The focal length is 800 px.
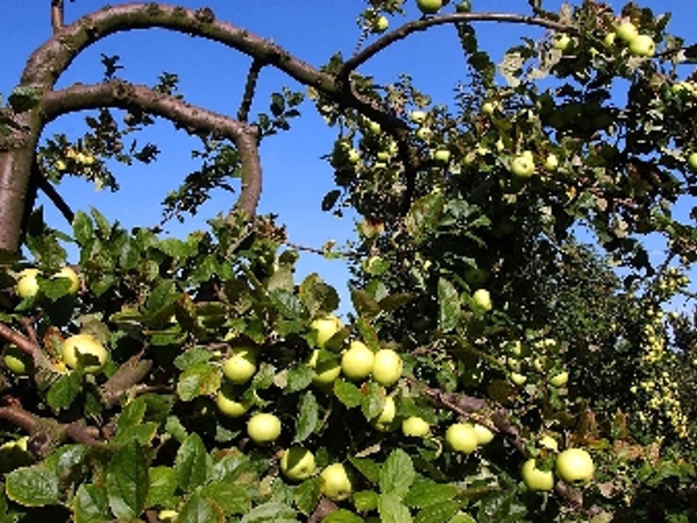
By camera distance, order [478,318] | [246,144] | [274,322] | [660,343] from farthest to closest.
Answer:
[660,343]
[246,144]
[478,318]
[274,322]

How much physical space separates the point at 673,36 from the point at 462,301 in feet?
4.36

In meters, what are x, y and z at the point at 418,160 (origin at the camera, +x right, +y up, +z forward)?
(0.28, 0.40, 3.22)

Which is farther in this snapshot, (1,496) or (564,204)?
(564,204)

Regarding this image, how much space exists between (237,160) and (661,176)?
1.53 m

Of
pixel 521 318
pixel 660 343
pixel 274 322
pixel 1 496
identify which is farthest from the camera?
pixel 660 343

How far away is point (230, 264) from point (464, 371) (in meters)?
0.64

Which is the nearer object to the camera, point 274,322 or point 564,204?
point 274,322

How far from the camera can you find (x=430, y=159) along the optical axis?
3.20 m

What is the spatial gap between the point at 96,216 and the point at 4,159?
0.47 meters

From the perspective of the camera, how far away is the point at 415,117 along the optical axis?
12.3ft

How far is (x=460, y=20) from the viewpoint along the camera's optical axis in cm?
257

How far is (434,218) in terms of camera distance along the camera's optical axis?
2585 millimetres

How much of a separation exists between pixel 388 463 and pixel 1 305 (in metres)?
0.86

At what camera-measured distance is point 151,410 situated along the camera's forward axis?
1.53 m

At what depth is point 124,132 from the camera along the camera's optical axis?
138 inches

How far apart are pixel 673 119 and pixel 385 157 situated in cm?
122

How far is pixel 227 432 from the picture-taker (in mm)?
1590

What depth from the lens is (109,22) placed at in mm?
2337

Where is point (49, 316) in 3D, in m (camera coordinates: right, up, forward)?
(-0.60, -0.11, 1.64)

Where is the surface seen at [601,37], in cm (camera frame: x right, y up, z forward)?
(84, 75, 266)

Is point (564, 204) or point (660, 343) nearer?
point (564, 204)

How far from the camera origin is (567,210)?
9.03 ft
